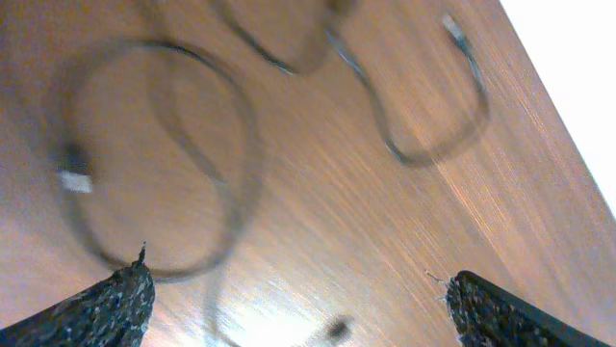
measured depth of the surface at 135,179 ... 23.8 cm
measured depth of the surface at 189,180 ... 24.8 cm
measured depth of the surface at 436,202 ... 31.4 cm
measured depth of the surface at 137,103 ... 23.1 cm
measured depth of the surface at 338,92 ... 27.1 cm
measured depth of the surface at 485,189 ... 32.9 cm
